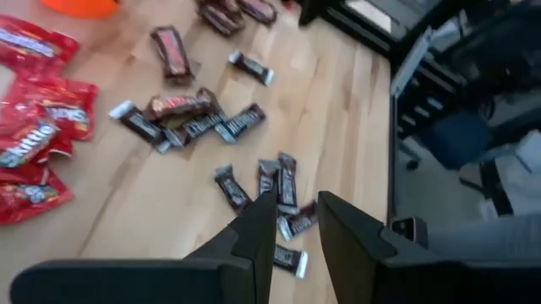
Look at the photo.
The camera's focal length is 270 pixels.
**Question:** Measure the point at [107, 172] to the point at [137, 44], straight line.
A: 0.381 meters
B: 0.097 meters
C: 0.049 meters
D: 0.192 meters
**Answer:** D

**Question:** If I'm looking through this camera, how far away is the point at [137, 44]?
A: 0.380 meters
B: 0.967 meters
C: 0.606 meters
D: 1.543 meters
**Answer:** A

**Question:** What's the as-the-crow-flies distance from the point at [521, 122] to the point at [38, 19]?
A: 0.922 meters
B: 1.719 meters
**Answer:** B

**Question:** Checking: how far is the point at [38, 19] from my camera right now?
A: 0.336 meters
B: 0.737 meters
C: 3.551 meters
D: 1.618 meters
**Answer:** A

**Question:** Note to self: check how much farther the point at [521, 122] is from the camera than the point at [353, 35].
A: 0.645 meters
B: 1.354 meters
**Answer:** A

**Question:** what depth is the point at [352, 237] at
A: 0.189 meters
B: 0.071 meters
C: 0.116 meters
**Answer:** B

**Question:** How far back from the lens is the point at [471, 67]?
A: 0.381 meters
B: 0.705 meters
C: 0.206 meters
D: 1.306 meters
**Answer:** D

